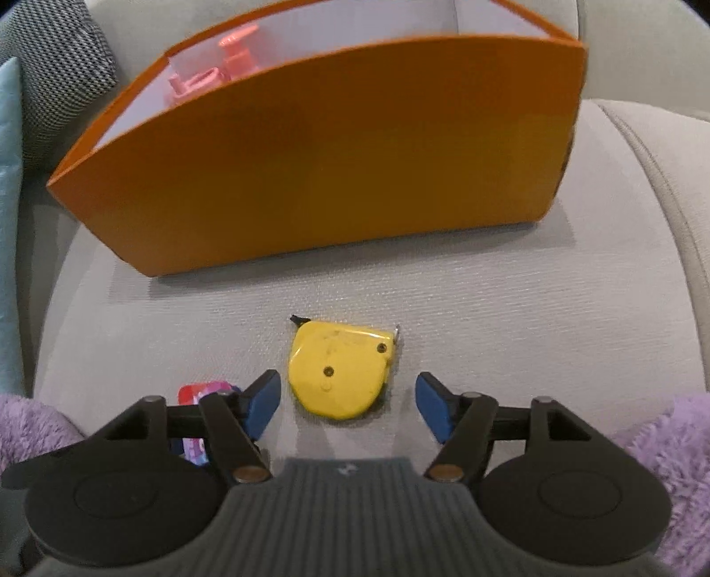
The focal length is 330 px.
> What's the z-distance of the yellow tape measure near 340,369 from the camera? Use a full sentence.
Seen from the camera, the yellow tape measure near 340,369 lies at a depth of 144 mm.
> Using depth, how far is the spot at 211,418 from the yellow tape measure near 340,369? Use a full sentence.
The vector from the spot at 211,418 to the yellow tape measure near 340,369 has a length of 74 mm.
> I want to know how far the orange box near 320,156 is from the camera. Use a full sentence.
Measured from the camera, the orange box near 320,156 is 125 mm away.
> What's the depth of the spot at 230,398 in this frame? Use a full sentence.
From the lens, the spot at 230,398 is about 91 mm away.
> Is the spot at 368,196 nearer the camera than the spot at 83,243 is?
Yes.
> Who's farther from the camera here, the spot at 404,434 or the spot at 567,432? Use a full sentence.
Comparing the spot at 567,432 and the spot at 404,434, the more distant object is the spot at 404,434.
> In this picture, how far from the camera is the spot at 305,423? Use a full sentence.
The depth of the spot at 305,423 is 153 mm.
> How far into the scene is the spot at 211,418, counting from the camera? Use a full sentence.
The camera is separated from the spot at 211,418 by 76 mm.
